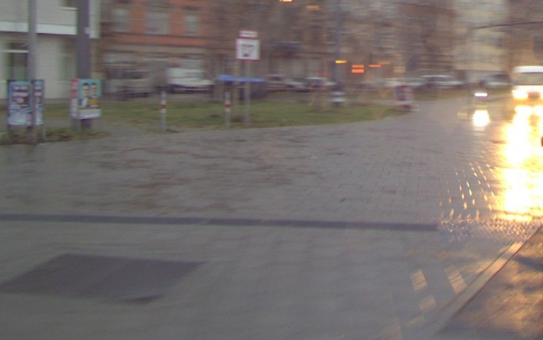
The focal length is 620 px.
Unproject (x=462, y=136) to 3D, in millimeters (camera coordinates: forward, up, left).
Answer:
(15560, 800, -4888)

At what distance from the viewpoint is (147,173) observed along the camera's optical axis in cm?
953

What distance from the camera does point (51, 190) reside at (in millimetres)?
8333

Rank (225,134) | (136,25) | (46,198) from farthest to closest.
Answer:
1. (136,25)
2. (225,134)
3. (46,198)

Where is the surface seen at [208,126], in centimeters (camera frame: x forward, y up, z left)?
(1734, 117, 166)

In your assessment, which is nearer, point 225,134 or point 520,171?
point 520,171

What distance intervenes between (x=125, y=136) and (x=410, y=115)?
1249 centimetres

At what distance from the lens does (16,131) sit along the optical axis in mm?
15889

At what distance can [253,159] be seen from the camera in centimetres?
1092

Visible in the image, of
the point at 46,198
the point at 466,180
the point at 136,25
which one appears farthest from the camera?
the point at 136,25

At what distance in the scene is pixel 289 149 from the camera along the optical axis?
12175 millimetres

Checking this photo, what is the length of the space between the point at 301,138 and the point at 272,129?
2.43m

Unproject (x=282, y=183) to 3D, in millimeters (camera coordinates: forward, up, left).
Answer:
(8704, -164, -167)

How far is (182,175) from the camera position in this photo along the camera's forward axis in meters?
9.38

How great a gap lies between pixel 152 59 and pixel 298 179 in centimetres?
5329

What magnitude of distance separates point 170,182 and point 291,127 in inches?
335

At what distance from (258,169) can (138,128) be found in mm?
7596

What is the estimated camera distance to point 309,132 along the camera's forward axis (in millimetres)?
15789

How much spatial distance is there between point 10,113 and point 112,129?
355cm

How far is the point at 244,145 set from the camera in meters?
13.0

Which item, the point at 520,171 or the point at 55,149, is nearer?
the point at 520,171

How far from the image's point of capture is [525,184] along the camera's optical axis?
8.60 m

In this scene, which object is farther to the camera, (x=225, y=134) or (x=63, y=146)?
(x=225, y=134)
